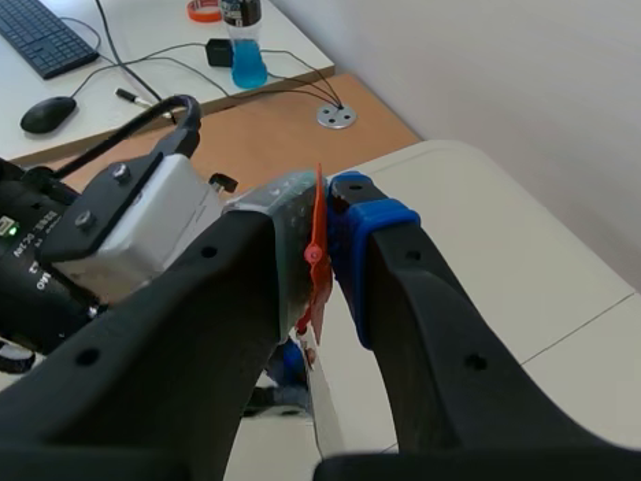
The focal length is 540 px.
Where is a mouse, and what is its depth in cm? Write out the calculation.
Location: (47, 115)
Edges: (28, 131), (68, 97)
Apparent size = √((68 − 28)² + (131 − 97)²) = 52 px
Actual size ≈ 9.1 cm
Distance = focal length × actual size / apparent size = 540 × 9.1 / 52 = 94.5 cm
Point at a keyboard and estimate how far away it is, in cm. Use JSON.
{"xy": [47, 43], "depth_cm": 110.0}
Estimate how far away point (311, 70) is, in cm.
110.2
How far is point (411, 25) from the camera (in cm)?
90.0
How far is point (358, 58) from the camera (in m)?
1.09
